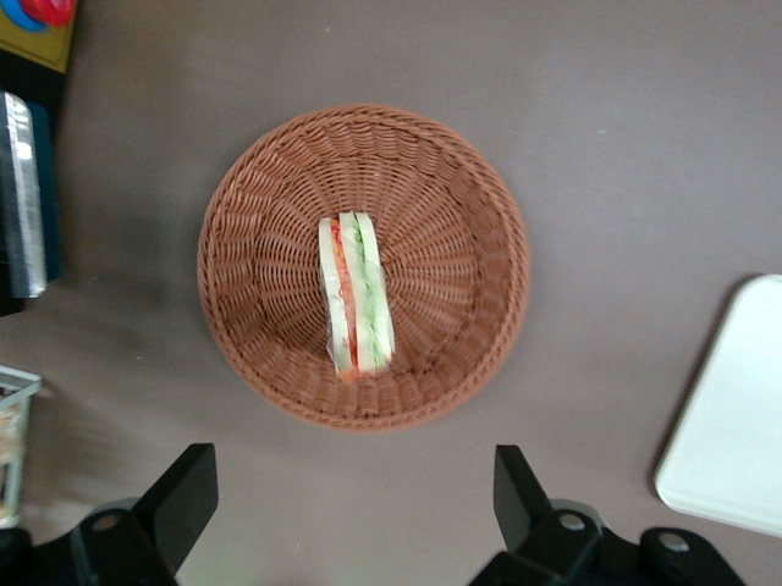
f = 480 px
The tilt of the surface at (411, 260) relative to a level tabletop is 5°.
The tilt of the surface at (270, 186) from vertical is 31°.
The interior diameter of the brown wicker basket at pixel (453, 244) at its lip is 276 mm.
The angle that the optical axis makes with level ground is 78°.
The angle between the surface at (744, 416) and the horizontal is 1°.
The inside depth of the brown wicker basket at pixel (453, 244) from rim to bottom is 42 mm.
